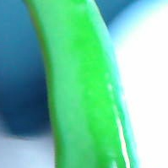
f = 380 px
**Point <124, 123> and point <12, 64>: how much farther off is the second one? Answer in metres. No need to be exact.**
roughly 0.26 m

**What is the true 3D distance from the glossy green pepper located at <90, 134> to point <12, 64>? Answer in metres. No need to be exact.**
roughly 0.27 m

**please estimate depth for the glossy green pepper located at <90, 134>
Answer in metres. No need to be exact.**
roughly 0.11 m

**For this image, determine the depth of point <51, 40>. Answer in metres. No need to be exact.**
roughly 0.12 m

